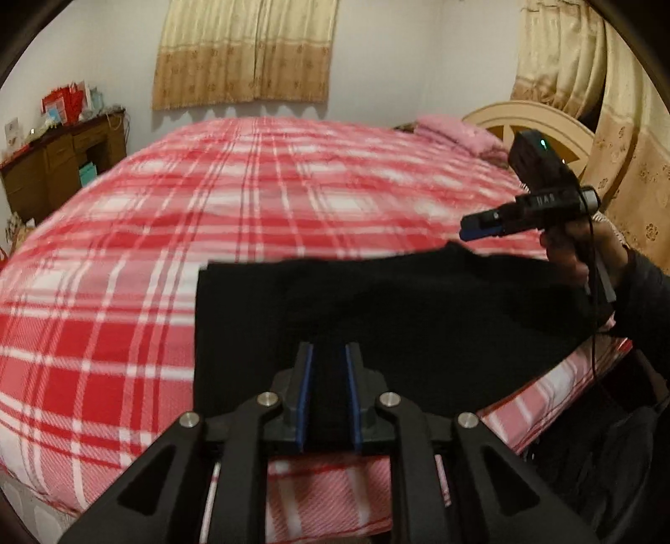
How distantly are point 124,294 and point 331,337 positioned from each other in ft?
0.501

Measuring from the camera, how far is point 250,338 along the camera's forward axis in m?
0.135

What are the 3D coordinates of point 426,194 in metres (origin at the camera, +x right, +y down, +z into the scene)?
(0.185, -0.167, 0.426)

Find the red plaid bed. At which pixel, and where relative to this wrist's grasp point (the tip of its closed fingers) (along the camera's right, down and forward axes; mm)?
[251,218], offset (-81, -108, 134)

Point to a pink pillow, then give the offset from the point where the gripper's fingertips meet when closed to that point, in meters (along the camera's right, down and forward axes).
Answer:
(457, 132), offset (0.729, -0.888, 0.978)

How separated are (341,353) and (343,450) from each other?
2.18 inches

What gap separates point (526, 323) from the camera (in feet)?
0.624

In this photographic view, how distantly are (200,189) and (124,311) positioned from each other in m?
0.233

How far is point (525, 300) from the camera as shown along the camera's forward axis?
203mm

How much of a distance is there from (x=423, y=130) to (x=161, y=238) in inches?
64.81

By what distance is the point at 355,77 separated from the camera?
1.665 m

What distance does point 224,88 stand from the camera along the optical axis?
4.781ft

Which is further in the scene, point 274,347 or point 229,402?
point 274,347

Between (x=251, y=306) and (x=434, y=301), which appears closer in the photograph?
(x=251, y=306)

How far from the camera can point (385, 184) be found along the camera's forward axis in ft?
1.398

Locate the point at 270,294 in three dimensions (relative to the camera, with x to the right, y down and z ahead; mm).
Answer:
(-35, 6, 158)

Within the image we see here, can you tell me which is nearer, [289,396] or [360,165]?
[289,396]

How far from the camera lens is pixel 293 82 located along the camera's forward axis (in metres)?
1.577

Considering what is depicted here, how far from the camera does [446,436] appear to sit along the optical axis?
0.062 meters

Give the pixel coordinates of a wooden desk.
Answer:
(55, 168)
